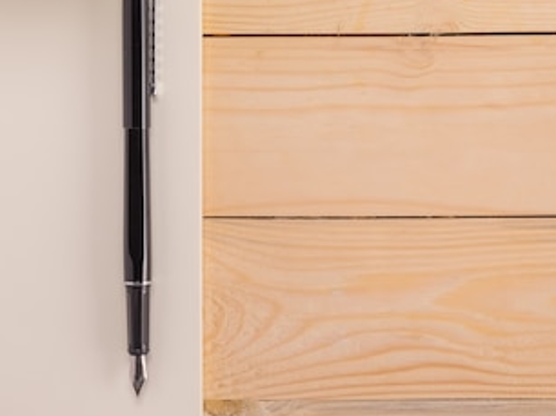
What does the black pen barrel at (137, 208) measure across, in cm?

It's about 1.0 cm across.

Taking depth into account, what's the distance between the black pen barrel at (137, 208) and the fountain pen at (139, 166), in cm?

About 1.6 cm.

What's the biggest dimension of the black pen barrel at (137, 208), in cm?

It's about 6.0 cm long.

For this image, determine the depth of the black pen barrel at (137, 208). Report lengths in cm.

The black pen barrel at (137, 208) sits about 58.6 cm away.

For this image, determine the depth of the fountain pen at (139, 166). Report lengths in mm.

I'd estimate 586 mm.

